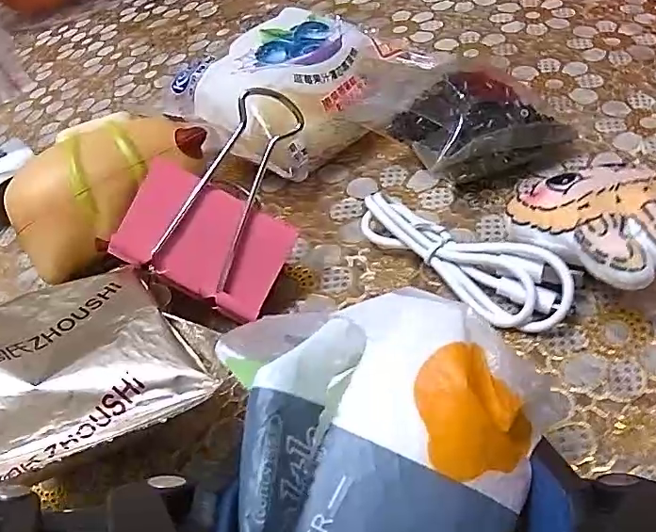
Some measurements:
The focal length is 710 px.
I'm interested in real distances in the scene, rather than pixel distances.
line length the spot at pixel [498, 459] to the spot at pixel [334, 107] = 0.161 m.
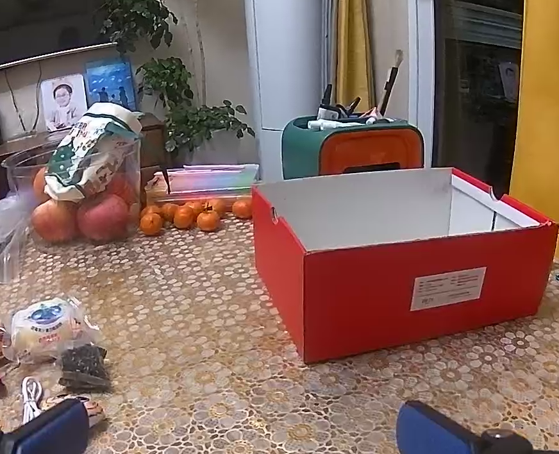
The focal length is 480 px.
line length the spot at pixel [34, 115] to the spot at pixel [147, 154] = 0.631 m.
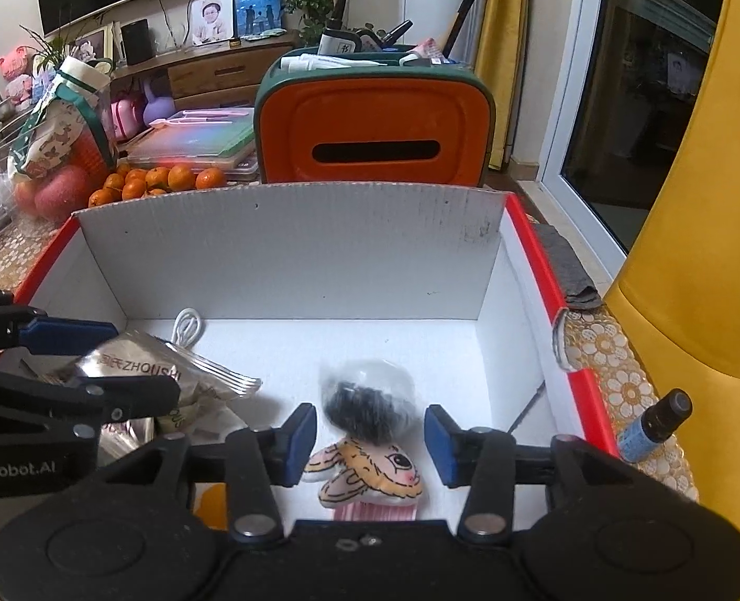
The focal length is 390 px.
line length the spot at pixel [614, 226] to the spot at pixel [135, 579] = 1.382 m.
